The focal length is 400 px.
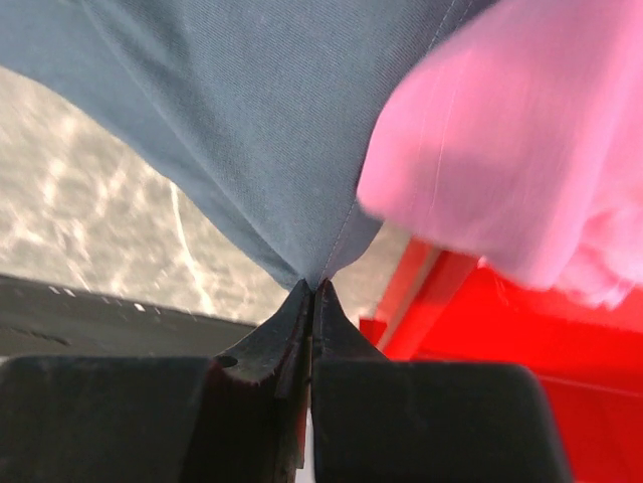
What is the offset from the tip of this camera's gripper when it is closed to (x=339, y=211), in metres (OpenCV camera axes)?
(0.010, -0.030, 0.021)

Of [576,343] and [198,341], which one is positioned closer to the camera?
[576,343]

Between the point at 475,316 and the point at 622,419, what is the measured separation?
0.158 meters

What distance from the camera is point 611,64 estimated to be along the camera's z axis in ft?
0.329

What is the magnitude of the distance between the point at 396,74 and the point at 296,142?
0.153ft

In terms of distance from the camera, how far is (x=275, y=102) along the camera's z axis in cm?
15.6

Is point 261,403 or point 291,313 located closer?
point 261,403

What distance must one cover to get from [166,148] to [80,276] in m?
0.150

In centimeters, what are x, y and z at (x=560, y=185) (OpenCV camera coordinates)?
(6.6, -1.5, 11.2)

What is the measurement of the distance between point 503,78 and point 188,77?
0.390ft

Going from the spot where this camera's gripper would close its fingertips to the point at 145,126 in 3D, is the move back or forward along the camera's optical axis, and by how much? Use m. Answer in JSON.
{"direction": "forward", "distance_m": 0.037}

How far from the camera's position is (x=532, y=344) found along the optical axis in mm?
287

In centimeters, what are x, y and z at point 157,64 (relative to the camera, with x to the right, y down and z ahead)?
(-7.0, -7.1, 15.9)

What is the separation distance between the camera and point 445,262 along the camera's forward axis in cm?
13.7

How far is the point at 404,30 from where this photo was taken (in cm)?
13.5

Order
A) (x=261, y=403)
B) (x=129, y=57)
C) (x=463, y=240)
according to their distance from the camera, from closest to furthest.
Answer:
(x=261, y=403) < (x=463, y=240) < (x=129, y=57)

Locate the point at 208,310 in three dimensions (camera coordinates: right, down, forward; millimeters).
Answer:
(-91, 53, 296)

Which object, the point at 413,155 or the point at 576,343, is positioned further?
the point at 576,343

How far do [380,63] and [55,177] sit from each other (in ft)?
0.635

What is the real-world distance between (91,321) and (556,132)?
34.0cm

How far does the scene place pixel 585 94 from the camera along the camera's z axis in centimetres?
10.4

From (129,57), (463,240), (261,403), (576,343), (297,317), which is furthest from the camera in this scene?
(576,343)

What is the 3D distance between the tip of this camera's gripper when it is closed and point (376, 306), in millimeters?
137

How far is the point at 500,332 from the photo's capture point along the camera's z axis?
0.280 meters

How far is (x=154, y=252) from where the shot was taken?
10.14 inches

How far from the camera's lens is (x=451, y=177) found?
131mm

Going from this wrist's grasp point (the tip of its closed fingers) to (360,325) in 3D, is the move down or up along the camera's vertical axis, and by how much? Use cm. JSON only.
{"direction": "down", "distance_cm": 4.4}
